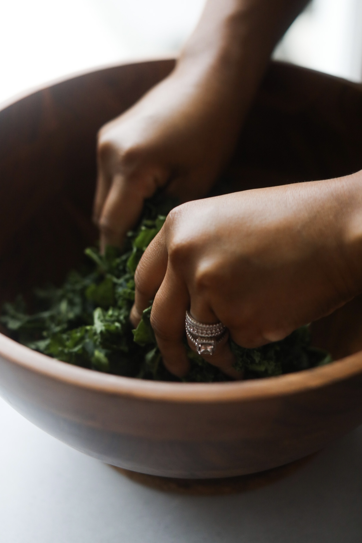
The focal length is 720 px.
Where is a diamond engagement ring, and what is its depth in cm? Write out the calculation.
Pixel: (204, 334)
Edges: (185, 323), (219, 343)
Size in the image = sqrt((219 - 185)^2 + (343 - 323)^2) = 39 px
Real size: about 2.0 cm
Depth = focal length * real size / size in the image = 720 * 2.0 / 39 = 36.9 cm
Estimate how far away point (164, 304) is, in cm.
36.9
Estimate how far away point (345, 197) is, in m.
0.34
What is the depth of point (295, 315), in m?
0.35
